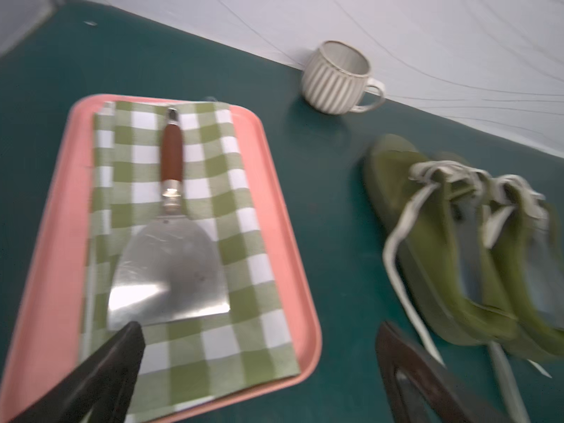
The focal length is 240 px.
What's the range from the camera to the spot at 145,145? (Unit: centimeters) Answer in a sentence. Relative to the camera, the spot at 145,145 sits at a depth of 24.4 centimeters.
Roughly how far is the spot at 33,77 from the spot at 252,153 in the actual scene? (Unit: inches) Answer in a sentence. The 3D distance between the spot at 33,77 and the spot at 252,153 comes to 10.9 inches.
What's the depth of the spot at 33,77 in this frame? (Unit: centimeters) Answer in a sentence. The spot at 33,77 appears at a camera distance of 25.1 centimeters.
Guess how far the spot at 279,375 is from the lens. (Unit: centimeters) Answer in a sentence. The range from the camera to the spot at 279,375 is 18.2 centimeters.
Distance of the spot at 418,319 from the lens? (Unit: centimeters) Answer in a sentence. The spot at 418,319 appears at a camera distance of 26.7 centimeters.
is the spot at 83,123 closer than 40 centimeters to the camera yes
